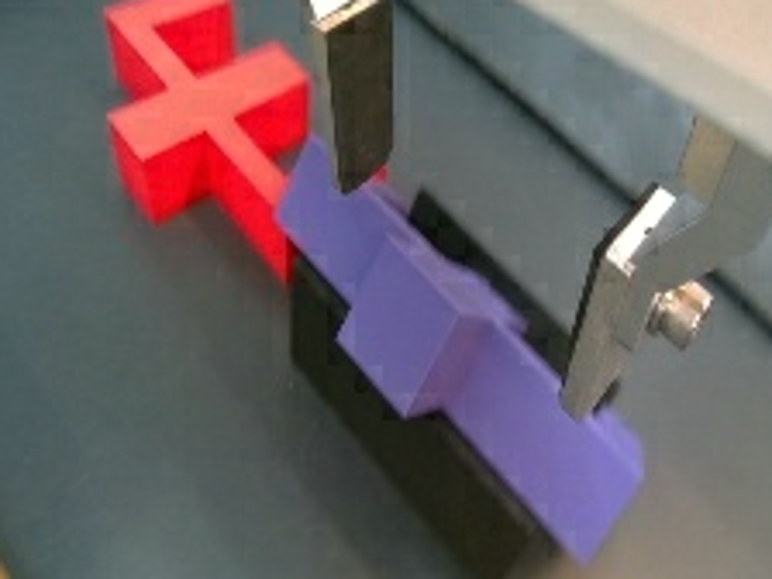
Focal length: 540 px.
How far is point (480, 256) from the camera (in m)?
0.258
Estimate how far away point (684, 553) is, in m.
0.249
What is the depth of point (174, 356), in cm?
24.0
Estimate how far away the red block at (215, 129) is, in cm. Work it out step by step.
Physical size ≈ 10.2 cm
Opposite edges: (112, 129), (305, 129)
Apparent size = 305 - 112 = 193 px
Depth = focal length × physical size / apparent size = 540 × 10.2 / 193 = 28.5 cm
